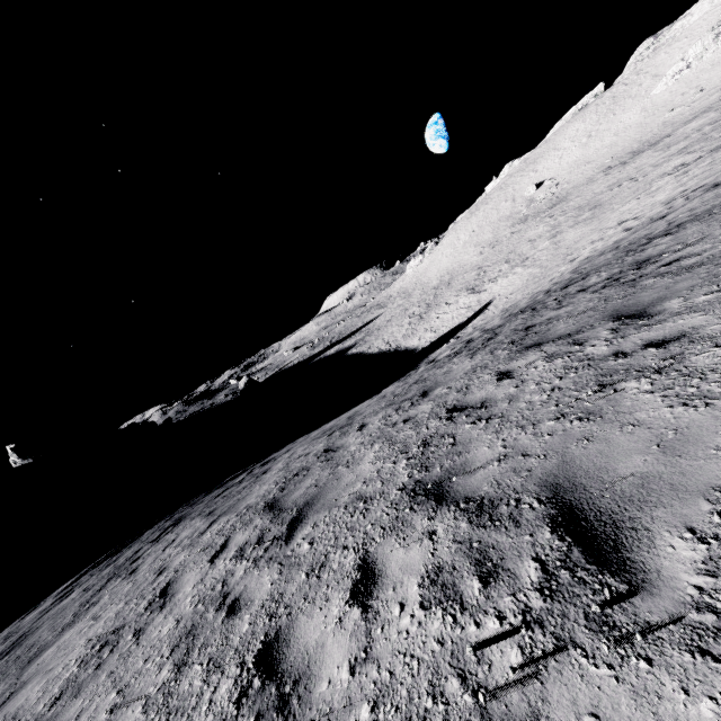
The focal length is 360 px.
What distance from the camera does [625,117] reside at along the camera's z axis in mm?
52000

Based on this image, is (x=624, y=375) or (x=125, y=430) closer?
(x=624, y=375)

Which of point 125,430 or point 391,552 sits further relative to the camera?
point 125,430

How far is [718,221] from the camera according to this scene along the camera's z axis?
7348mm

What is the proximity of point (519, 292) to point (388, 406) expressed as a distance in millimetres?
22021

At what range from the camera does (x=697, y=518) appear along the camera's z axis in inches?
81.6

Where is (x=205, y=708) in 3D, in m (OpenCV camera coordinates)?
(-1.32, 2.97, 3.08)

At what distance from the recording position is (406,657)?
2.42 m

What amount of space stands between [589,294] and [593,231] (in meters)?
23.3

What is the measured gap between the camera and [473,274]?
49031mm

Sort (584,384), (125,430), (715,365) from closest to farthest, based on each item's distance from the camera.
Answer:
(715,365), (584,384), (125,430)

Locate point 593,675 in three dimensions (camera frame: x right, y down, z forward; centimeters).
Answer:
(112, 152, 174)

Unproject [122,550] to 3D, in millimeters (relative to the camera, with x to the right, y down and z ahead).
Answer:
(-8871, 7067, 13422)

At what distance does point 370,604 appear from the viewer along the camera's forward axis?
3.04 m

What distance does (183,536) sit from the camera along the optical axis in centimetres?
915

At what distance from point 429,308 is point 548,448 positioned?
49.0 metres

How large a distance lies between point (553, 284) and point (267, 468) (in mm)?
14500

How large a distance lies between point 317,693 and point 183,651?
2.42 metres

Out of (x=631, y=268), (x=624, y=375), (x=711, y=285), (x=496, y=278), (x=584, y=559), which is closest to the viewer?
(x=584, y=559)

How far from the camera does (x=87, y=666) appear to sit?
5215mm

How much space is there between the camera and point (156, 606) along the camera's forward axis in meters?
5.76

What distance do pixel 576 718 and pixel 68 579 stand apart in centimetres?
1881

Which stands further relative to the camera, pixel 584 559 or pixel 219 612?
pixel 219 612
